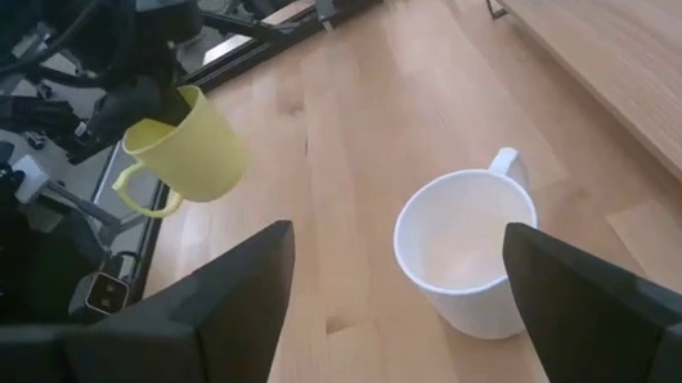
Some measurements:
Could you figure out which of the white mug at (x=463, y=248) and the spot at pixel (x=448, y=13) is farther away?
the spot at pixel (x=448, y=13)
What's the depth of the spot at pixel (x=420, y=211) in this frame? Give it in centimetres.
about 27.6 centimetres
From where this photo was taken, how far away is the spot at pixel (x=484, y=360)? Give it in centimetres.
about 28.0 centimetres
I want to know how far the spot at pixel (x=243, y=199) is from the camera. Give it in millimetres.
about 523 millimetres
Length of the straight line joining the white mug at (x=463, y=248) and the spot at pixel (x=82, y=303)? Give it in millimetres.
about 396 millimetres
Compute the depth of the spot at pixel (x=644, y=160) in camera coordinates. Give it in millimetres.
about 305 millimetres
